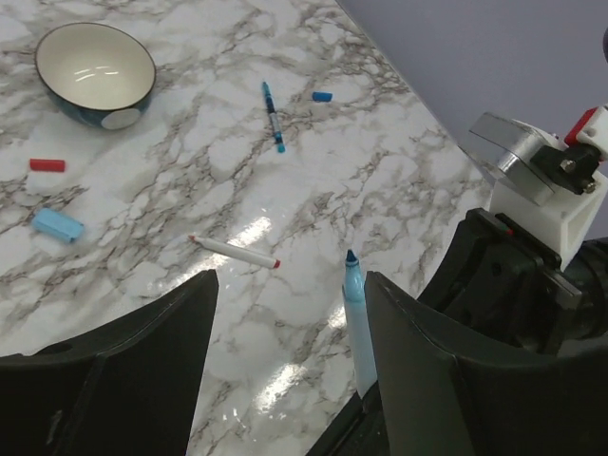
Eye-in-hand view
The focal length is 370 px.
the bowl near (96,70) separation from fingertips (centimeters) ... 41.5
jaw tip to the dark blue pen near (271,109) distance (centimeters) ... 43.7
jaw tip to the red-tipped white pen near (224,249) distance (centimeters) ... 30.1
